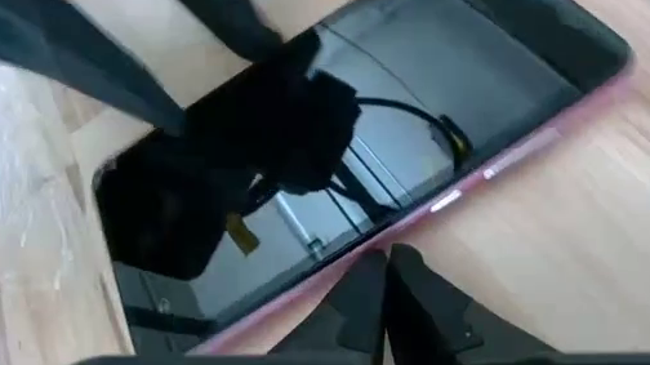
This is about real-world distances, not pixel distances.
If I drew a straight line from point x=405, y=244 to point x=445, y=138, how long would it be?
Straight line: 1.1 inches.

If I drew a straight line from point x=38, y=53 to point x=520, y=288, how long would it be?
Straight line: 4.8 inches.

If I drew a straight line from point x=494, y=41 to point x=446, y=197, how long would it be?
Straight line: 1.7 inches.

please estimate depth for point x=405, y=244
Roughly 3.8 inches.

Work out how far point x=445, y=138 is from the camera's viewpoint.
Maybe 4.0 inches.

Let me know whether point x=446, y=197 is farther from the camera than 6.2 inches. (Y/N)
N

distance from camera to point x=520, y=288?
Point x=520, y=288 sits about 3.3 inches away.

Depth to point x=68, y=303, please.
I'd say 4.5 inches.

